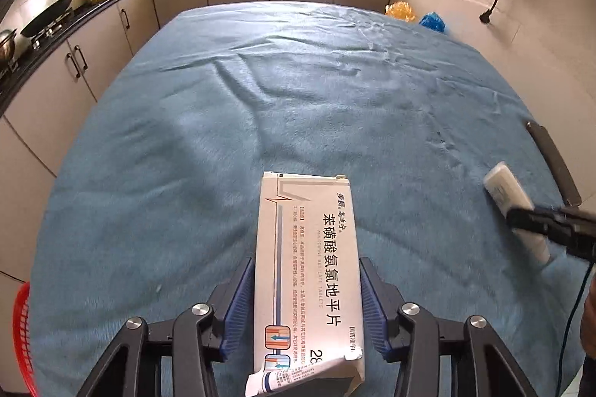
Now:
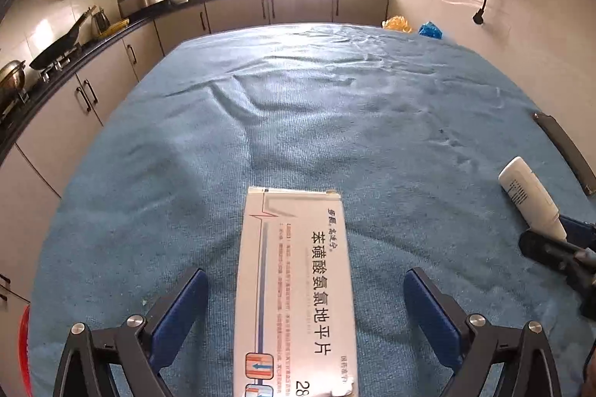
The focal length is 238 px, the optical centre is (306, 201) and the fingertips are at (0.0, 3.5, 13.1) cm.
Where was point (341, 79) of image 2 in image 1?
[347, 68]
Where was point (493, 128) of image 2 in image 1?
[488, 135]
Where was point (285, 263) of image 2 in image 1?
[299, 243]
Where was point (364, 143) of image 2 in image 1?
[367, 140]
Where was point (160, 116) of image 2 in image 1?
[161, 92]
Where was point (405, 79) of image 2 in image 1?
[409, 75]
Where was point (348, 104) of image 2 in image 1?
[353, 97]
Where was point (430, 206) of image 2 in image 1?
[423, 206]
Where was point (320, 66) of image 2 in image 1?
[326, 52]
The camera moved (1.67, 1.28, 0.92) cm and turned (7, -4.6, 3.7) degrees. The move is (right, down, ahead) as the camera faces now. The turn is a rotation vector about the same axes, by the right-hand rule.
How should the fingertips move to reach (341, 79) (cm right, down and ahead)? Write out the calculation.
In image 1: (347, 68)
Lens distortion: too large to triangulate
Depth by eye ≈ 23.1 cm
Right of the camera ≈ 3.8 cm
Down from the camera ≈ -13.3 cm
Offset = (right, down, depth) − fingertips = (3.8, -13.3, 23.1) − (0.0, 3.5, 13.1) = (3.8, -16.8, 10.0) cm
If I closed now, would that point be between the fingertips? no
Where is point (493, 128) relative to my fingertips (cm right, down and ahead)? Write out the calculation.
In image 1: (488, 135)
Lens distortion: too large to triangulate
Depth by eye ≈ 19.3 cm
Right of the camera ≈ 20.9 cm
Down from the camera ≈ -8.1 cm
Offset = (right, down, depth) − fingertips = (20.9, -8.1, 19.3) − (0.0, 3.5, 13.1) = (20.9, -11.6, 6.2) cm
If I closed now, would that point be between the fingertips? no
